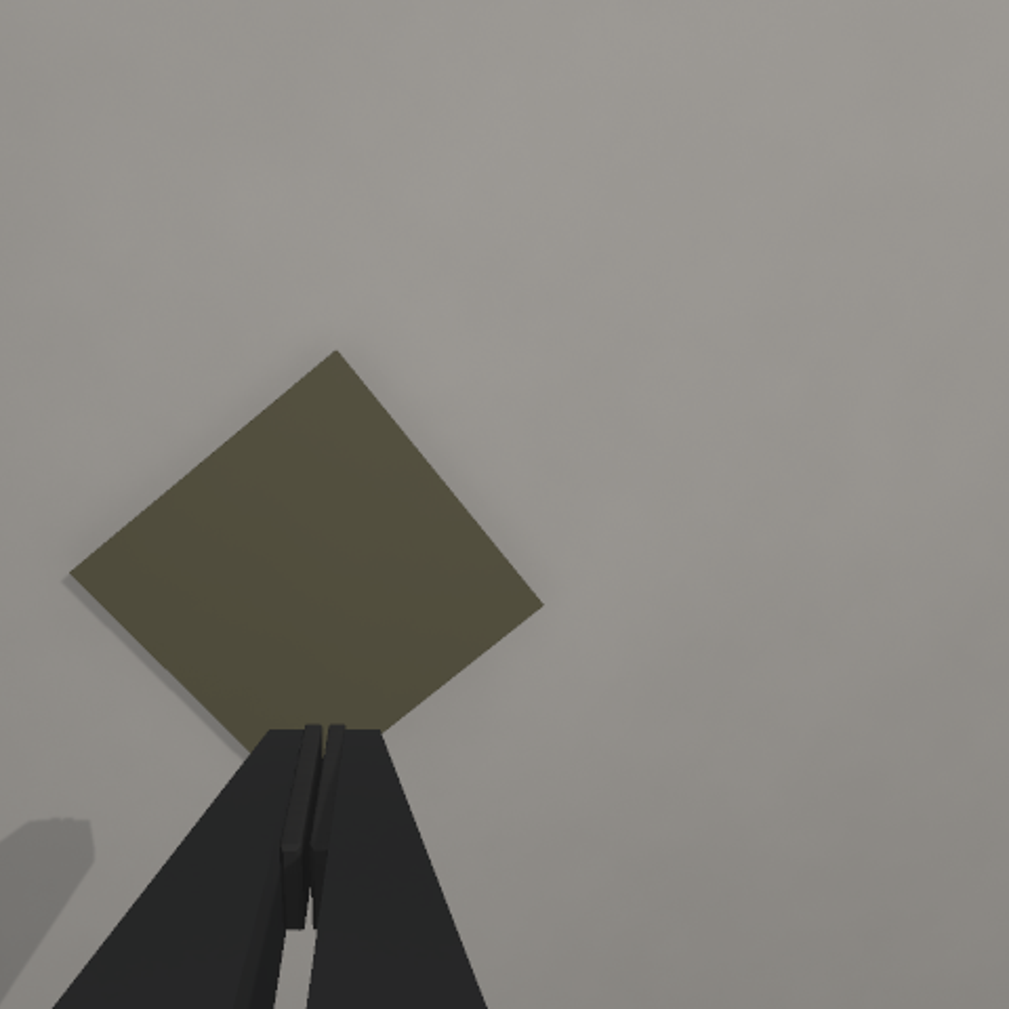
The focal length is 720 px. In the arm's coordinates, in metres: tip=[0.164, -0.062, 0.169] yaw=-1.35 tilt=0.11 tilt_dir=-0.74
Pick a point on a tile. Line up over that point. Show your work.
Tile: pixel (310, 570)
Where the gripper would land: (328, 569)
Error right in the picture ≈ -0.005 m
Error up in the picture ≈ -0.001 m
Picture right, in the arm's axes = (cos(yaw), sin(yaw)) = (cos(-1.35), sin(-1.35)) = (0.219, -0.976)
Picture up, in the arm's axes = (-sin(yaw), cos(yaw)) = (0.976, 0.219)
Move = error right × picture right + error up × picture up = -0.005 × (0.219, -0.976) + (-0.001) × (0.976, 0.219) = (-0.002, 0.005) m
Target = tip + move = (0.164, -0.062) + (-0.002, 0.005) = (0.162, -0.057) m
Length of the move = √((-0.002)² + 0.005²) = 0.005 m
Already lined up (within 0.02 m)? 0.005 < 0.02, so yes
